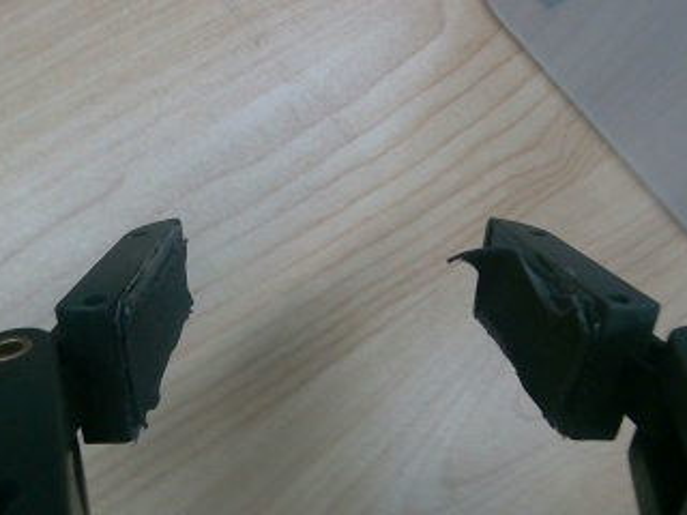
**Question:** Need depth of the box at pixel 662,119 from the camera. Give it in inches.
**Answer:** roughly 7.0 inches

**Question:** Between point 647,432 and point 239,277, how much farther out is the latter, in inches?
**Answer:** roughly 2.6 inches

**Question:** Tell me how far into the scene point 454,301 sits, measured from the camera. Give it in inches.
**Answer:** roughly 5.9 inches

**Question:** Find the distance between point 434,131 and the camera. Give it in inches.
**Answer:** roughly 6.4 inches

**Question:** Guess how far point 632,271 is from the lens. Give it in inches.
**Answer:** roughly 6.4 inches

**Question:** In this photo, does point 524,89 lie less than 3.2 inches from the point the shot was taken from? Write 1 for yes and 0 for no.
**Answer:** 0

